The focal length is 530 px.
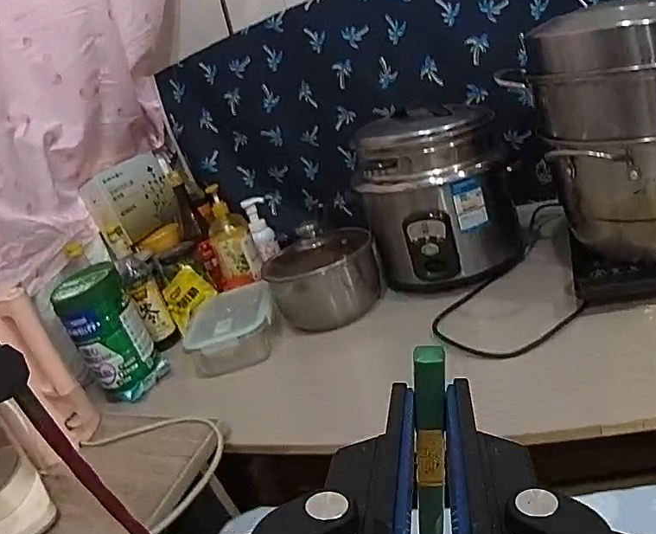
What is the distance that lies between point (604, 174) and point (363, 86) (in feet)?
1.844

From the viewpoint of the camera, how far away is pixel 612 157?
547 millimetres

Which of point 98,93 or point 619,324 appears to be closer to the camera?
point 619,324

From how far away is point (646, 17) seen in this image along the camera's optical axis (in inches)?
18.28

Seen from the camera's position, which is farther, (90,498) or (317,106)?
(317,106)

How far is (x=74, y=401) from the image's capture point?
71.3 centimetres

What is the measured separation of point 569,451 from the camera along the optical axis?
52.7cm

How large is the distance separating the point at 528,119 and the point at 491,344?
1.597 ft

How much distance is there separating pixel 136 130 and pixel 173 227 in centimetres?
24.9

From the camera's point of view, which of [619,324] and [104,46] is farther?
[104,46]

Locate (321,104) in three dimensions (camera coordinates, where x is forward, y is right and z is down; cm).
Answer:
(106.1, -1.9, -32.9)

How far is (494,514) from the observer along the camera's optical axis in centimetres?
7.4

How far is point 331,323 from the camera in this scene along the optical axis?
84.6cm

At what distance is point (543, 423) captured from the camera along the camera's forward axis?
1.613ft

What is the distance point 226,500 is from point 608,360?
54.2cm

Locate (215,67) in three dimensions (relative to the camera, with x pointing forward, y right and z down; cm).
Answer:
(110.4, -25.9, -43.1)

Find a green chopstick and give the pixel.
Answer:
(429,518)

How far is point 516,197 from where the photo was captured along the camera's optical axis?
1.002 m
